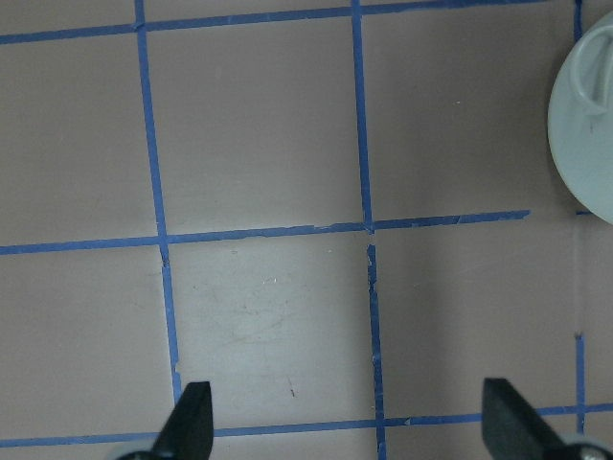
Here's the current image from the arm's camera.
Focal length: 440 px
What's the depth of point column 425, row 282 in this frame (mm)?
516 mm
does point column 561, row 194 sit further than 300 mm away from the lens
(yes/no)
yes
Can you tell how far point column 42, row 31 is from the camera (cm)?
49.2 cm
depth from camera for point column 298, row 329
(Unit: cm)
52.3 cm
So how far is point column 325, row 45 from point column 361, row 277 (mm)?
264 mm
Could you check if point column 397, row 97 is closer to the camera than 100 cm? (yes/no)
yes
